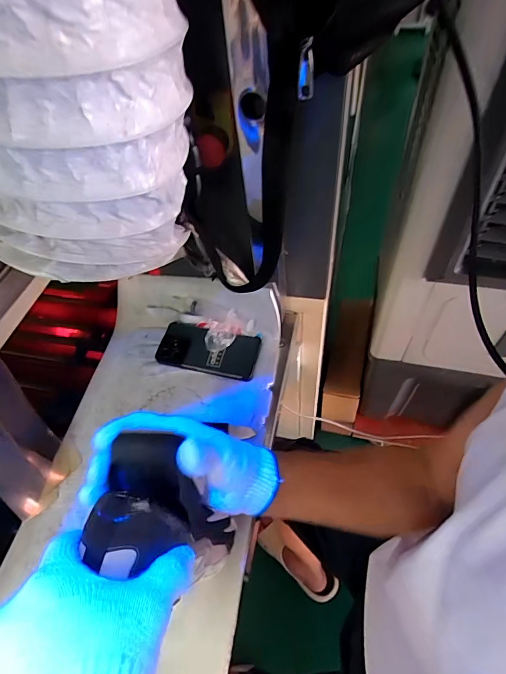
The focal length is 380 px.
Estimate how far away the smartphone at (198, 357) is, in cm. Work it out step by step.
Edge pixels: (160, 341), (256, 360)
Actual span parallel to the image plane ≈ 15.9 cm
Span in the image = sqrt((256 - 160)^2 + (360 - 341)^2) = 98 px
Depth = focal length * actual span / span in the image = 380 * 15.9 / 98 = 61.7 cm
